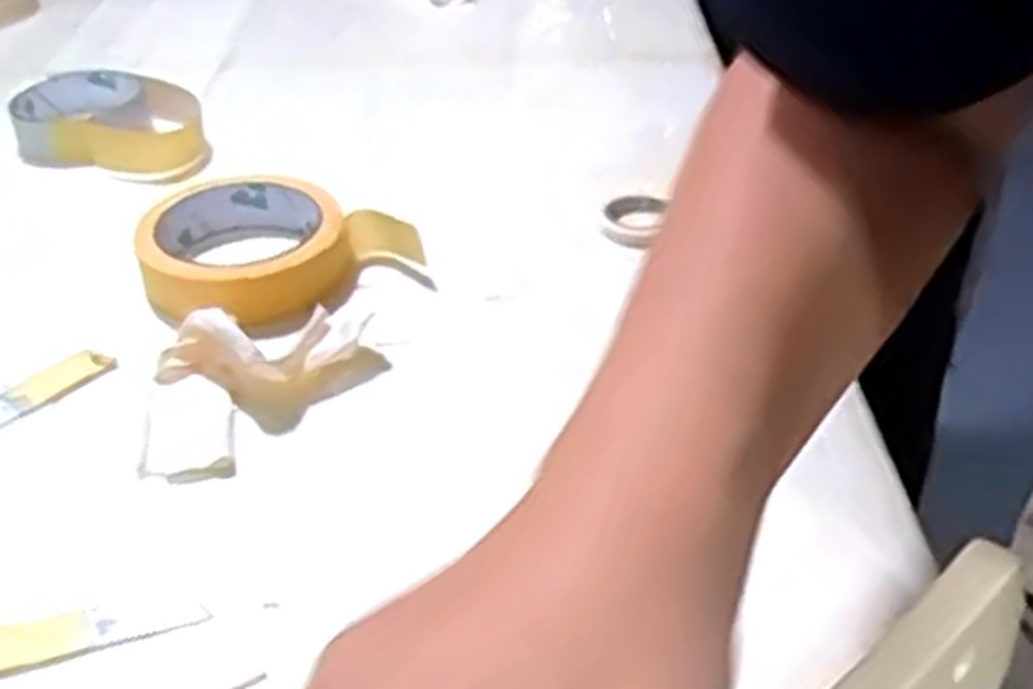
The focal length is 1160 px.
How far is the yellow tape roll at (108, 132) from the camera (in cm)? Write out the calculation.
Edge pixels: (8, 109), (205, 136)
Physical span ≈ 11.7 cm
Span in pixels = sqrt((205 - 8)^2 + (136 - 109)^2) = 199 px
Distance = focal length * physical span / span in pixels = 1160 * 11.7 / 199 = 68.2 cm
